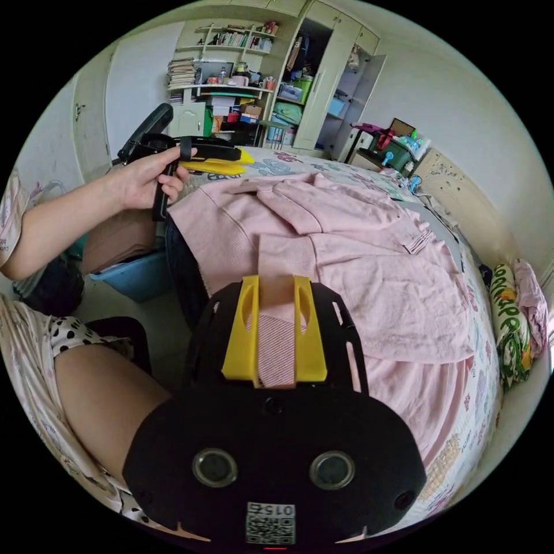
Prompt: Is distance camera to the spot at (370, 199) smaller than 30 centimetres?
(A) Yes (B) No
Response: B

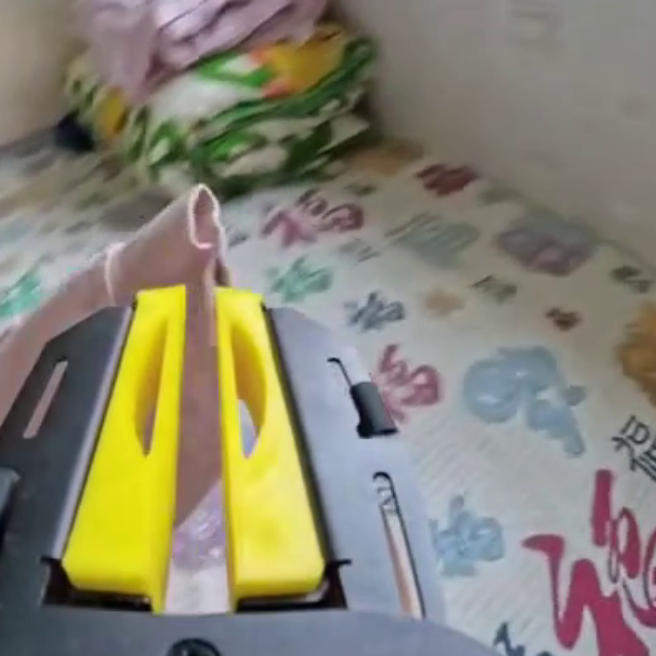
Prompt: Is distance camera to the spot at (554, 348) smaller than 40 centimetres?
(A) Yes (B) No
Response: B

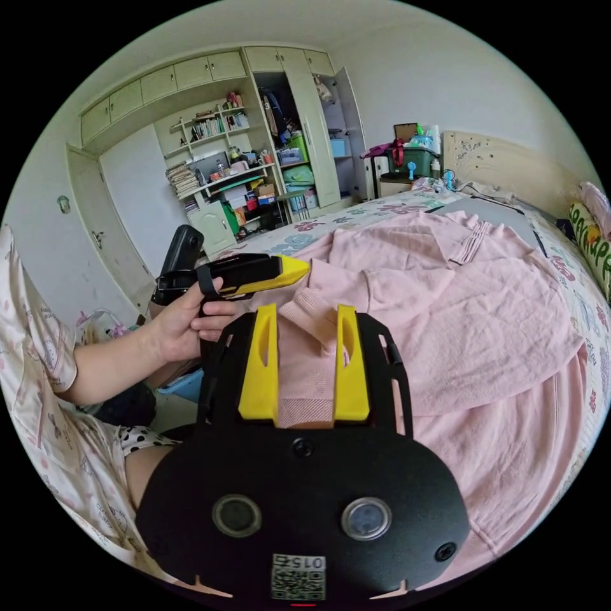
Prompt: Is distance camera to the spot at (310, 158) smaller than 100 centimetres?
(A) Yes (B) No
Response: B

